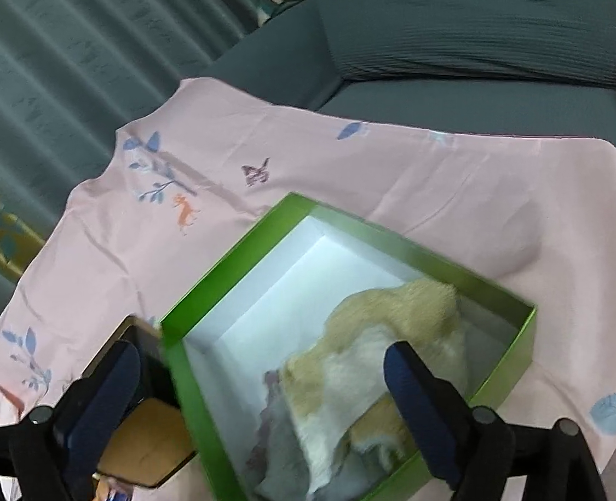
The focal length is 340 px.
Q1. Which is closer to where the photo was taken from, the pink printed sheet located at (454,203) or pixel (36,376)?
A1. pink printed sheet located at (454,203)

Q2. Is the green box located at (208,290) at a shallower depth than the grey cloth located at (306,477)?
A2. no

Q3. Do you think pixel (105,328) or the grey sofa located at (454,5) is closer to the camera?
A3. grey sofa located at (454,5)

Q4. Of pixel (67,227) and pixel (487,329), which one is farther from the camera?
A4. pixel (67,227)

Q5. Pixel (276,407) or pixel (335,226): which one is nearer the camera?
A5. pixel (276,407)

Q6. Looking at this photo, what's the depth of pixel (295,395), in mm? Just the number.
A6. 230

